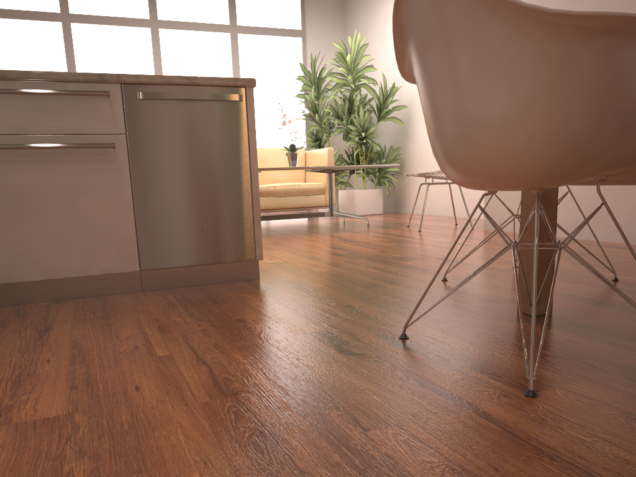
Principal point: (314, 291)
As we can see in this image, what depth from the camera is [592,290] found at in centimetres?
207

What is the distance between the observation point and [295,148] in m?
4.99

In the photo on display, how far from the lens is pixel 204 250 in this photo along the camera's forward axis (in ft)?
8.06

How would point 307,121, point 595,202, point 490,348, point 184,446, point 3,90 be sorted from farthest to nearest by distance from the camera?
point 307,121 → point 595,202 → point 3,90 → point 490,348 → point 184,446

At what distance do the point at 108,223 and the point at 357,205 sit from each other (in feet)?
15.1

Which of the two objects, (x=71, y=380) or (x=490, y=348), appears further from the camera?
(x=490, y=348)

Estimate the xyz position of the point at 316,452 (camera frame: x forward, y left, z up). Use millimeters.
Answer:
(925, -4, -271)

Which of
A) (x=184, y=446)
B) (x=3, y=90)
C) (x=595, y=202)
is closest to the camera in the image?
(x=184, y=446)

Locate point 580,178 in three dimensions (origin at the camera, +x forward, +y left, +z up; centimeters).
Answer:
(119, -58, 25)

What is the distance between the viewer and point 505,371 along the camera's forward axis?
127 centimetres

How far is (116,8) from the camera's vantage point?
668cm

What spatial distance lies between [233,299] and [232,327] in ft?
1.43

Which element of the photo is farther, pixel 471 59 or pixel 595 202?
pixel 595 202

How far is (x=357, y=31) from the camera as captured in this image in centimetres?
749

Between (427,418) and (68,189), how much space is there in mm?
1804

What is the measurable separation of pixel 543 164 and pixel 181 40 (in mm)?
6946

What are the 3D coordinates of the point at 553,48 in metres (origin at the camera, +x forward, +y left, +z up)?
(1.03, -0.45, 0.45)

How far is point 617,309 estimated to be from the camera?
1.78m

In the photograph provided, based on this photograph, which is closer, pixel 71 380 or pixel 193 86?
pixel 71 380

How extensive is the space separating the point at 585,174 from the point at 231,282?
1686mm

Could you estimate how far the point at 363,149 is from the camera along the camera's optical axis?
6389mm

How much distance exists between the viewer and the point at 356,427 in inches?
39.8

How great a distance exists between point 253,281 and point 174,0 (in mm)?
5857
